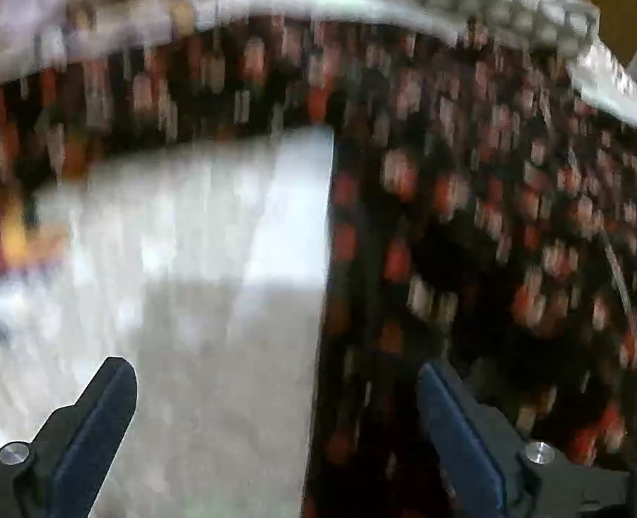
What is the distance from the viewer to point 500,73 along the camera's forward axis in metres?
0.44

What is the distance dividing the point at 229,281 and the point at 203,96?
0.490 feet

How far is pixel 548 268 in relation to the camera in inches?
10.64

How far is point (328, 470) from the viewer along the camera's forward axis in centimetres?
15.8

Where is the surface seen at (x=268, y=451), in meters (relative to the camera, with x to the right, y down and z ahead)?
(-0.018, 0.076, 0.158)

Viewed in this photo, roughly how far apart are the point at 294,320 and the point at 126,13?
34.5cm

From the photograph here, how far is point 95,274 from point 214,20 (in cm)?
29.4

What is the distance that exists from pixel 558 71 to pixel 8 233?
632 mm

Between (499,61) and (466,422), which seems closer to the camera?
(466,422)

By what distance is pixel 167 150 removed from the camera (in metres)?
0.24

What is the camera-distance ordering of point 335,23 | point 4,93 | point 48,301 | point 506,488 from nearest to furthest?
1. point 506,488
2. point 48,301
3. point 4,93
4. point 335,23

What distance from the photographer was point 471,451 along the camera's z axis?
8.1 centimetres

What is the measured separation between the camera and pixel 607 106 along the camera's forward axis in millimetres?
609

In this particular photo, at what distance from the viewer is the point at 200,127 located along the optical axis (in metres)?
0.26

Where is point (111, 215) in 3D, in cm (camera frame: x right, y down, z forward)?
(-10.6, -2.2, 20.5)

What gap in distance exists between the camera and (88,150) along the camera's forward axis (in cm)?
22.6

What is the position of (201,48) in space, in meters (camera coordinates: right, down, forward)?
(-0.093, -0.173, 0.319)

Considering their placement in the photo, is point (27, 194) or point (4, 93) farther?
point (4, 93)

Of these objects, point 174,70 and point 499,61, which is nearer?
point 174,70

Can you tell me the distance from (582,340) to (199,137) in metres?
0.28

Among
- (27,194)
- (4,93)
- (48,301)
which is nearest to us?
(48,301)

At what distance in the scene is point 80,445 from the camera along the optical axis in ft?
0.24

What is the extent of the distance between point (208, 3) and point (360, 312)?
0.37 meters
